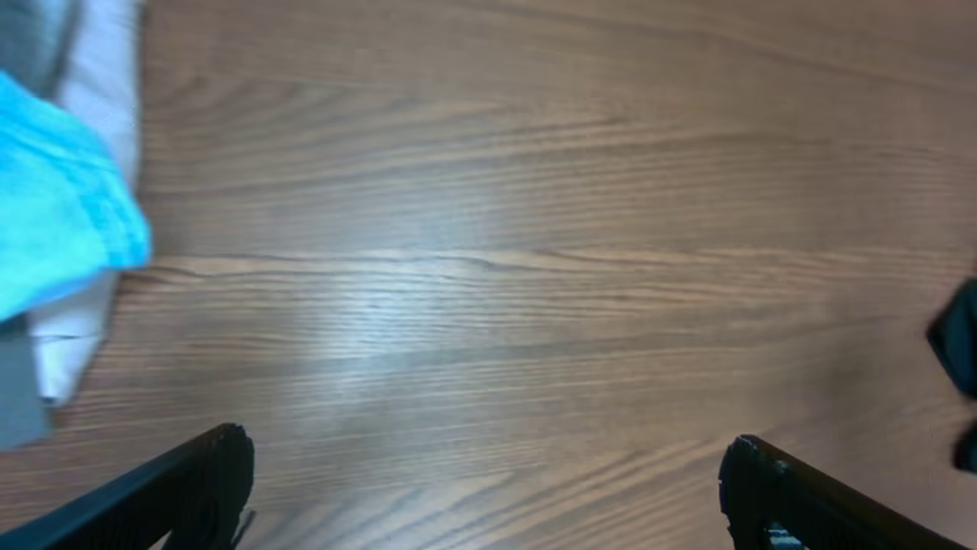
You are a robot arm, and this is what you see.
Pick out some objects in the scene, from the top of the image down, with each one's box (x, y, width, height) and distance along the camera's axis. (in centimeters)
1. white cloth: [29, 0, 113, 405]; 27.9 cm
2. bright blue cloth: [0, 73, 151, 248]; 19.7 cm

